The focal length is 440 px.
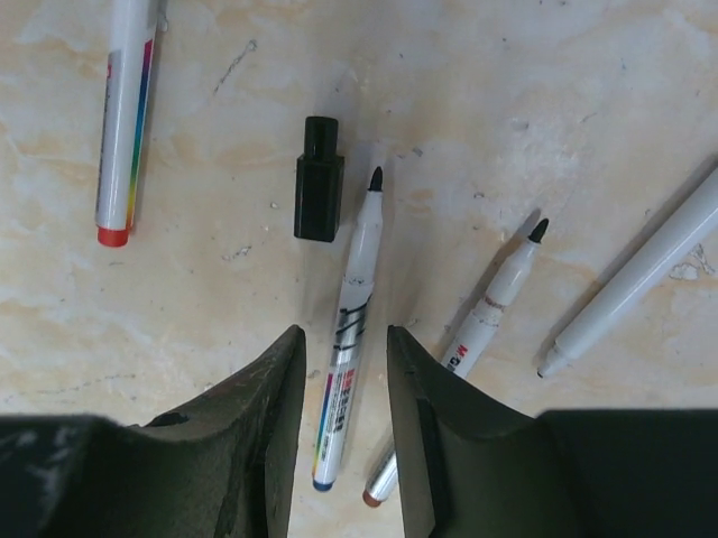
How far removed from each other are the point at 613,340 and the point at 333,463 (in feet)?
0.372

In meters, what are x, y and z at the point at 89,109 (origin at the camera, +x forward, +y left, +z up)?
(0.129, 0.080, 0.049)

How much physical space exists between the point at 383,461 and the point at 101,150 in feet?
0.489

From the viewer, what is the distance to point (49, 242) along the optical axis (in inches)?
5.98

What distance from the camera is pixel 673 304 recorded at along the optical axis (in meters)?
0.138

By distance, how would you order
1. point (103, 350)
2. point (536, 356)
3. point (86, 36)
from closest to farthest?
point (86, 36), point (536, 356), point (103, 350)

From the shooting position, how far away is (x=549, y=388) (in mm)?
157

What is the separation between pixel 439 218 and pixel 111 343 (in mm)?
134

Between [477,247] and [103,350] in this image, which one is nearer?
[477,247]

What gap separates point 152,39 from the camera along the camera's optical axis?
0.114m

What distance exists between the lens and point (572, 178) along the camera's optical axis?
0.124m

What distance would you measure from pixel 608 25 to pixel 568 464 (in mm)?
115

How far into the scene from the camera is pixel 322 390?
0.555 feet

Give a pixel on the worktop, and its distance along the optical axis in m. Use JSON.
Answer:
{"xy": [561, 91], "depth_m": 0.114}

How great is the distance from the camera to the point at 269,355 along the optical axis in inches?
4.44

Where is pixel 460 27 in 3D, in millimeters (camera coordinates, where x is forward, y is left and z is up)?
(110, -26, 62)

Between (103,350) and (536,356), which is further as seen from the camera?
(103,350)

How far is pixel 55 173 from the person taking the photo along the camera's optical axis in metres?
0.140
